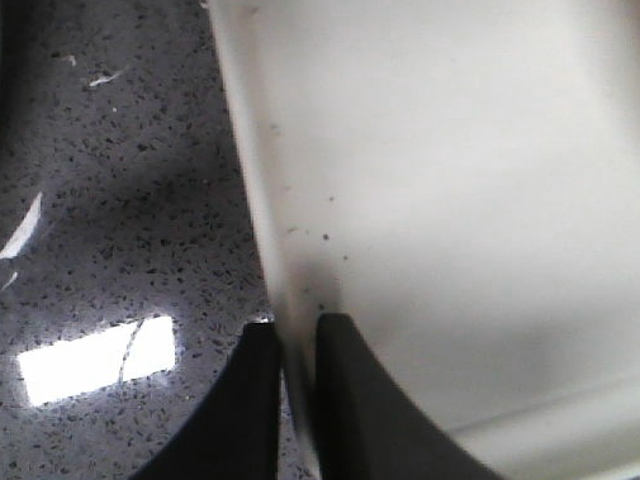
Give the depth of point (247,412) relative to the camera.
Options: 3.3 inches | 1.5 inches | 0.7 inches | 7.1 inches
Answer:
3.3 inches
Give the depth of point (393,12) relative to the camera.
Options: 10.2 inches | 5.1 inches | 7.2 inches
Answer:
5.1 inches
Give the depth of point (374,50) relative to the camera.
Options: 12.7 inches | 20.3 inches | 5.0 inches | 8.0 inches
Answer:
5.0 inches
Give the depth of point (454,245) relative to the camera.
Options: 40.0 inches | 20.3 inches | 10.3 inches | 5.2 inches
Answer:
5.2 inches
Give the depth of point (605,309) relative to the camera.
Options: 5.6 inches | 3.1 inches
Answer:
5.6 inches
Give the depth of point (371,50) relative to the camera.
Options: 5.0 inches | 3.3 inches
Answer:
5.0 inches
